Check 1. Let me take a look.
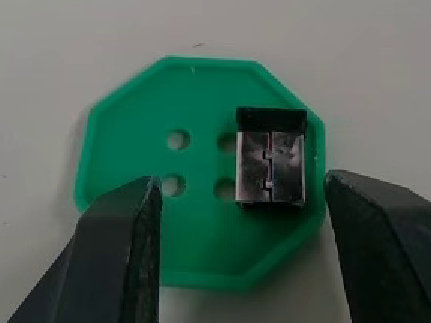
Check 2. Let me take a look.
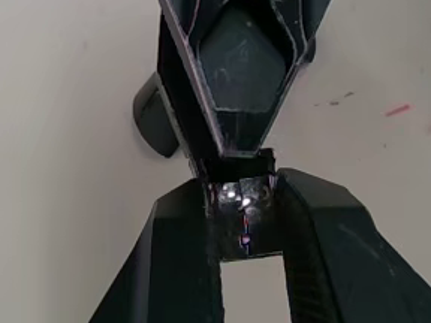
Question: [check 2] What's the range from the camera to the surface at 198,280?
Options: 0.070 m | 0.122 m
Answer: 0.070 m

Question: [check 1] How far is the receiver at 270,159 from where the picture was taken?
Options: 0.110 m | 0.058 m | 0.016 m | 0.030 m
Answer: 0.110 m

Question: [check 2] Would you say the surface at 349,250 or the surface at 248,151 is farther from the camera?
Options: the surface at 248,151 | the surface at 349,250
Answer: the surface at 248,151

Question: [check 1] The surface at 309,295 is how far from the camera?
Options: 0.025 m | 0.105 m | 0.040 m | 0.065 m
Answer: 0.105 m

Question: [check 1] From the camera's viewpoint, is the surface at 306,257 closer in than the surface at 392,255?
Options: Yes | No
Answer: No

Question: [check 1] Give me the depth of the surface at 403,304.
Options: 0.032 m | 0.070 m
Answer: 0.070 m

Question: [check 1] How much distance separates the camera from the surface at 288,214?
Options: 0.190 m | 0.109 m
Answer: 0.109 m

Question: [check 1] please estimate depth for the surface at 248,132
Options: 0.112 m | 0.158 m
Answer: 0.112 m

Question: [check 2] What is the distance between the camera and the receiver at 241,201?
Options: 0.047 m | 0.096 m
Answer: 0.096 m

